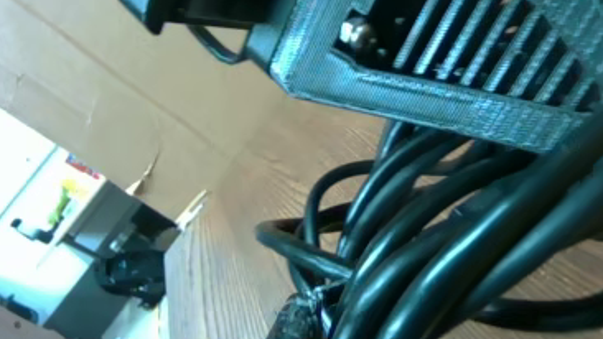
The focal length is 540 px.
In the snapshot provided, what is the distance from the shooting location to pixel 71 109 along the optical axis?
89.7cm

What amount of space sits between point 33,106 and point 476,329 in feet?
2.61

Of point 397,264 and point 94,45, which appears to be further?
point 94,45

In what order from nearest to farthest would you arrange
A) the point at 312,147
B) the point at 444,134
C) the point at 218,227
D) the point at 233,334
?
the point at 444,134
the point at 233,334
the point at 312,147
the point at 218,227

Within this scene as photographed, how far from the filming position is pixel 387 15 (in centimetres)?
10.6

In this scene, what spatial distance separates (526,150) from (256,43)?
0.209 ft

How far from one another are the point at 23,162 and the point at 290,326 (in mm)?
3371

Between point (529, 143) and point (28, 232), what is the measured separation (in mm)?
3430

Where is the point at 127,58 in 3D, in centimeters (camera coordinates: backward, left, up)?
(-89.9, 27.9, 18.3)

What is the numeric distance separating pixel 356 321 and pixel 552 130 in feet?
0.17

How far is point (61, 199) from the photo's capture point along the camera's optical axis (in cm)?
317.1

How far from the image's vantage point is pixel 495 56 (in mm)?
99

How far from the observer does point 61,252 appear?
10.598ft

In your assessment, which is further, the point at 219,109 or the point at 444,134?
the point at 219,109

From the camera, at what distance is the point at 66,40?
0.88m

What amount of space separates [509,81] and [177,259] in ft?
2.77

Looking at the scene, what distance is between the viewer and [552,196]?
0.08 metres

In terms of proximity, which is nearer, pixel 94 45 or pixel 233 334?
pixel 233 334

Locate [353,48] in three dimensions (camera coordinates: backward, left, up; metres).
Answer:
(-0.110, -0.011, 0.025)

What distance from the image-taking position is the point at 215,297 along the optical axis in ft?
2.21

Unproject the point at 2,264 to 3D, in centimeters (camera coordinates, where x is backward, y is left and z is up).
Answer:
(-318.5, 162.4, -51.1)

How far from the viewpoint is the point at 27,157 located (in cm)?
309.9

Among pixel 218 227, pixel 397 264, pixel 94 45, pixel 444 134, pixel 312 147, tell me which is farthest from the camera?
pixel 94 45
